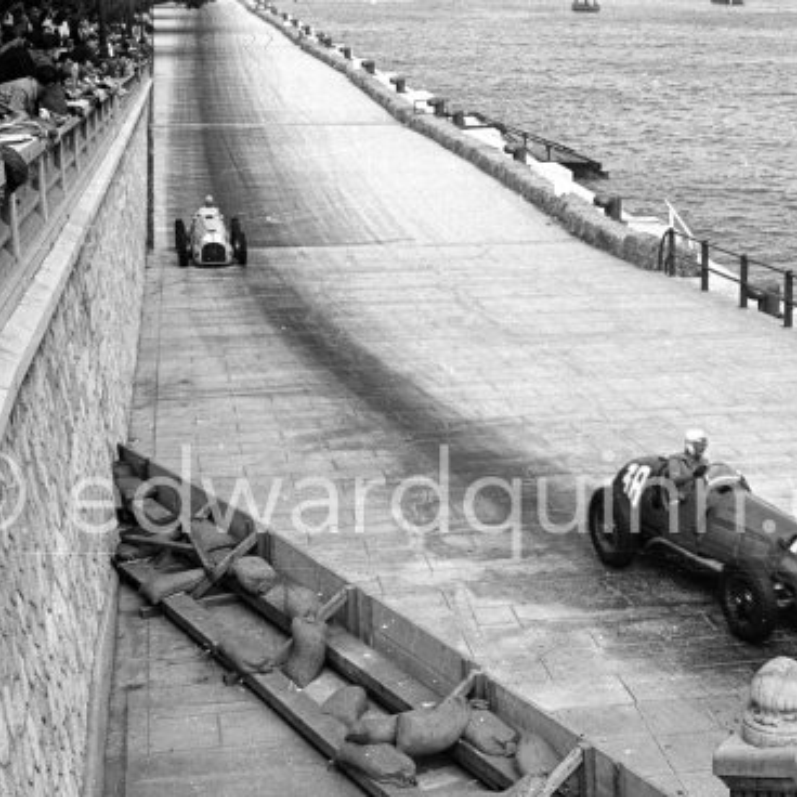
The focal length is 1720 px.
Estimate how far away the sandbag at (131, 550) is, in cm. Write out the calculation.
Edges: (116, 549), (149, 555)
True size ≈ 32.3 cm
Apparent size = √((149 - 116)² + (555 - 549)²) = 34 px
Distance from the camera = focal length · true size / apparent size = 1720 · 32.3 / 34 = 1634.0 cm
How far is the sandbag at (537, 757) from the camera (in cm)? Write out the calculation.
Edges: (513, 757), (560, 758)
True size ≈ 32.3 cm
Apparent size = √((560 - 513)² + (758 - 757)²) = 47 px
Distance from the camera = focal length · true size / apparent size = 1720 · 32.3 / 47 = 1182.0 cm
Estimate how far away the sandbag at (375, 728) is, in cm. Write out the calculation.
Edges: (348, 728), (397, 728)
True size ≈ 36.5 cm
Apparent size = 397 - 348 = 49 px
Distance from the camera = focal length · true size / apparent size = 1720 · 36.5 / 49 = 1281.2 cm
